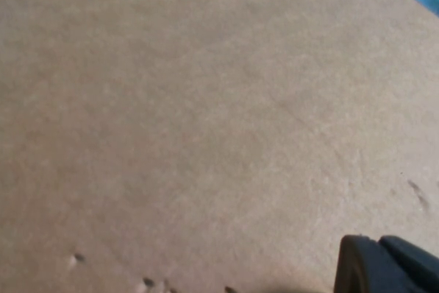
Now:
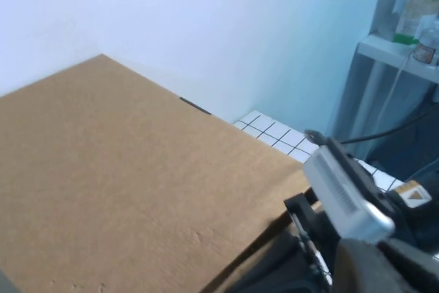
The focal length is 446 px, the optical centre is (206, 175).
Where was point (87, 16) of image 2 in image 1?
out of view
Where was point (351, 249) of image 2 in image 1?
on the gripper
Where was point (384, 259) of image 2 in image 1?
on the gripper
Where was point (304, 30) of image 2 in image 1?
out of view
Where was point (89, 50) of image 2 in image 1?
out of view
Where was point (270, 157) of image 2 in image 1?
out of view
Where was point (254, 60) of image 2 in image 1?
out of view
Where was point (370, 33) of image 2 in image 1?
out of view
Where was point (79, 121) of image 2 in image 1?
out of view
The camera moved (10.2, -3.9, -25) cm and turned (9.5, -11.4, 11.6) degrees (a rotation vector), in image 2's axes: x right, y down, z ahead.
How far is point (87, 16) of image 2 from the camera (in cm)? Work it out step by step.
Match in image 1: out of view, so can't triangulate
Estimated depth ≈ 58.3 cm
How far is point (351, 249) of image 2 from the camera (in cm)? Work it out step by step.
Match in image 1: it moves with the camera, so can't triangulate
Estimated depth ≈ 10.6 cm
